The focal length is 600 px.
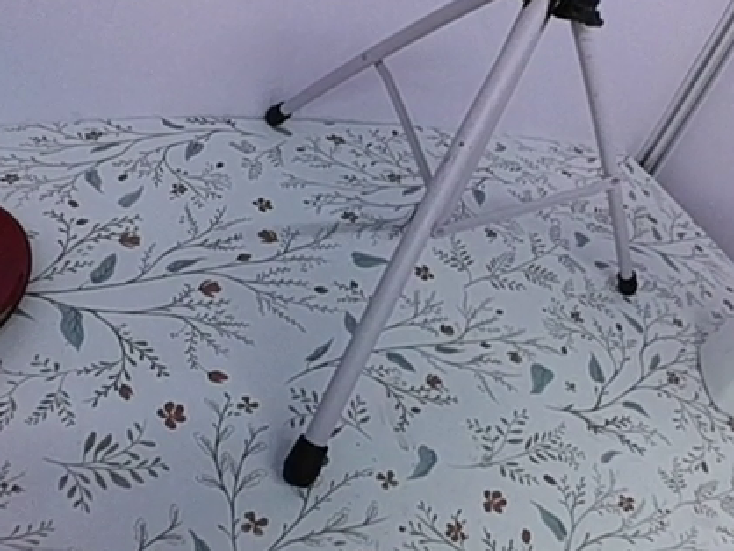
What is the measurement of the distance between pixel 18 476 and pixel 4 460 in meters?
0.013

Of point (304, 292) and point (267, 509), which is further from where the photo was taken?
point (304, 292)

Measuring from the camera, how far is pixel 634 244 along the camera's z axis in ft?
2.072

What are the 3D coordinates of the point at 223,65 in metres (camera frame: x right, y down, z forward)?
(-0.136, -0.197, 0.531)

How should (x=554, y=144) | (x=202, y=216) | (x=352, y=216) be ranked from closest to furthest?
(x=202, y=216)
(x=352, y=216)
(x=554, y=144)

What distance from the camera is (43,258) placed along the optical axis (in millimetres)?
378

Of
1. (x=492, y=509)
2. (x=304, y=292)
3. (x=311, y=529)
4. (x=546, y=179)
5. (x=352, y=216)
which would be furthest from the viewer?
(x=546, y=179)

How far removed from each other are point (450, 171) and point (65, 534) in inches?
10.66

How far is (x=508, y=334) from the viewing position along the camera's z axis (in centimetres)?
45.6

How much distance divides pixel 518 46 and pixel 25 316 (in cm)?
33.5

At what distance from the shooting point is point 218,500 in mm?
294

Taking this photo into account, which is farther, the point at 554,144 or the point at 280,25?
the point at 554,144

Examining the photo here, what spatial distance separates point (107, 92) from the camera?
500 millimetres

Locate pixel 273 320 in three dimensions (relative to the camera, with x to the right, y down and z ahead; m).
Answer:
(-0.063, 0.030, 0.399)

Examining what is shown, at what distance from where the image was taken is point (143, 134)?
513 millimetres

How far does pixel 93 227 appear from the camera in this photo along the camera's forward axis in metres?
0.413

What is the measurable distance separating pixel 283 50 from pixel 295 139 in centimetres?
8.9

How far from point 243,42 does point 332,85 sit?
10.2 cm

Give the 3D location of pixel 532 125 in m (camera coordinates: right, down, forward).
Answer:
(0.212, -0.197, 0.742)

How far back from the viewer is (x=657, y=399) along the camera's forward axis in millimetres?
451

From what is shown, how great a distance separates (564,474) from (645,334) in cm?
20.8

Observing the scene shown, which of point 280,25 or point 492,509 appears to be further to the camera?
point 280,25

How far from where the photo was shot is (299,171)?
0.537 m
